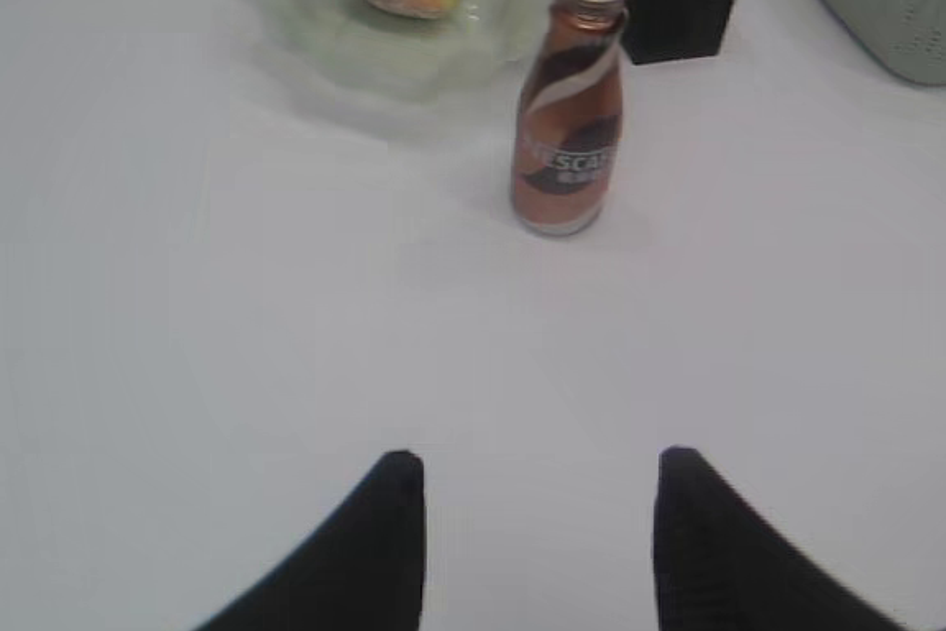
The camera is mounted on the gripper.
Input: Along the line the hand is pointing, how far ahead of the fingertips does the coffee lie?
Output: 31.4 centimeters
Input: In the wrist view, how should the gripper be shifted to sit in line with the coffee?
Output: right by 1.8 centimeters, up by 2.2 centimeters
